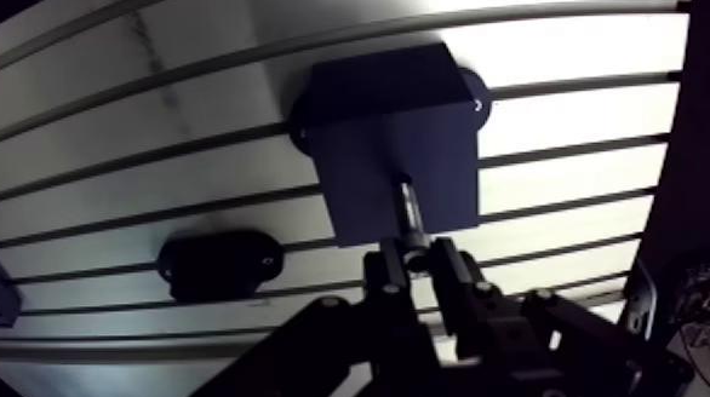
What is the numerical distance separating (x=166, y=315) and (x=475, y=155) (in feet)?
1.061

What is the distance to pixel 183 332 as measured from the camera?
414mm

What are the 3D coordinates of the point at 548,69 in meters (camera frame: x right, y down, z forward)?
(0.115, -0.077, 0.252)

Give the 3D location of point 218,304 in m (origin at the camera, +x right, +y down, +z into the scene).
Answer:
(-0.118, 0.092, 0.387)

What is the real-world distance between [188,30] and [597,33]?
23.5 cm

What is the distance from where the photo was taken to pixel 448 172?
0.213 m

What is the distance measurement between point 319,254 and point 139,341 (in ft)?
0.782

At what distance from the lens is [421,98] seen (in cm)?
19.9

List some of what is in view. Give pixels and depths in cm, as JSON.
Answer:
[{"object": "dark blue block", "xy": [393, 136], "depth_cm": 20.0}]

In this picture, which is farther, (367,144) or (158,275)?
(158,275)

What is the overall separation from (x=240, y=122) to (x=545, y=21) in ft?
0.620

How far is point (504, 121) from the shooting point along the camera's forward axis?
10.89 inches

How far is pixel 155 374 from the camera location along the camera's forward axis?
17.60 inches

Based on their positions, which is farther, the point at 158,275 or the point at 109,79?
the point at 158,275

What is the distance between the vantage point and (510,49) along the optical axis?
0.801 feet

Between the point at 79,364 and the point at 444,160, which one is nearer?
the point at 444,160

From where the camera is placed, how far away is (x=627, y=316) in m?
0.404

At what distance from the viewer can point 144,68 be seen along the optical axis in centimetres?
24.4
